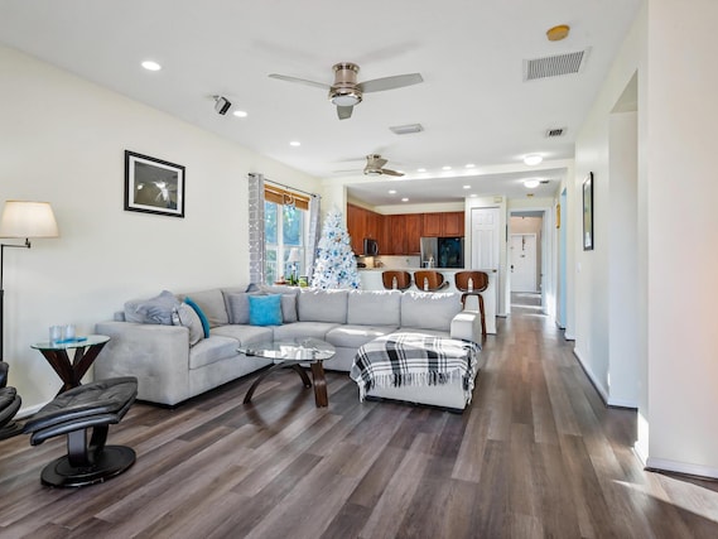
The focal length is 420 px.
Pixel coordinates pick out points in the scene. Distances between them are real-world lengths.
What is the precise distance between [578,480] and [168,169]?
4453 mm

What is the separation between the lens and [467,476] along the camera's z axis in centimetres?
233

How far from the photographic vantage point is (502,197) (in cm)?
901

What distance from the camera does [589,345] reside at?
4326mm

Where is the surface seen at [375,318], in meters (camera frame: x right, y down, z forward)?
(0.19, 0.58, 4.92)

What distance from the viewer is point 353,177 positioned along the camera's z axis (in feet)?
24.8

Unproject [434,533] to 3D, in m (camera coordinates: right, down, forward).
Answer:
(0.33, 1.16, 1.84)

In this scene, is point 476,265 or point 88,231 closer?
point 88,231

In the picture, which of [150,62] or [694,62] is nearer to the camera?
[694,62]

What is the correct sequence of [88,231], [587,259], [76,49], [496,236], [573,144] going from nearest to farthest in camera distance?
1. [76,49]
2. [88,231]
3. [587,259]
4. [573,144]
5. [496,236]

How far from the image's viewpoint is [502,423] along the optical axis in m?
3.12

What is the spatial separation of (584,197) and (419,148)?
7.02 ft

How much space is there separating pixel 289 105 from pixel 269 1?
1.64 m

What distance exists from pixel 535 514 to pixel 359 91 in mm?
2911

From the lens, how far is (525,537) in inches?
71.8

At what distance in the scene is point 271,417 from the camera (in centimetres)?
316

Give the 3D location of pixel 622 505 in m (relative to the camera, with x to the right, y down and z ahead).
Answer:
(1.28, 1.15, 2.09)

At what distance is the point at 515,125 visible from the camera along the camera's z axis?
4768 millimetres

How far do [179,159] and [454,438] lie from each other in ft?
13.0

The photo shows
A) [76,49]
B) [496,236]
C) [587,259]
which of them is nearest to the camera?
[76,49]

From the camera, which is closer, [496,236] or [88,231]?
[88,231]

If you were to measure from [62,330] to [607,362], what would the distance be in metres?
4.41

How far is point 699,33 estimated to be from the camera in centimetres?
236
